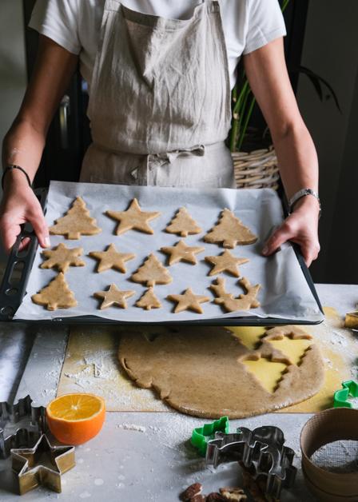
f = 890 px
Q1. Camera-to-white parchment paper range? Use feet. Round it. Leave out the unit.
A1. 4

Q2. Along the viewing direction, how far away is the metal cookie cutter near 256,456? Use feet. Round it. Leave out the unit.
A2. 3

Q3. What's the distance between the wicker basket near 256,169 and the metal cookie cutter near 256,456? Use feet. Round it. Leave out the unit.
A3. 3

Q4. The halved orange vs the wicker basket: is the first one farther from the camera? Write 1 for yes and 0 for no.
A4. 0

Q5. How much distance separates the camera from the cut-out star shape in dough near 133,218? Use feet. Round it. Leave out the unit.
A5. 5

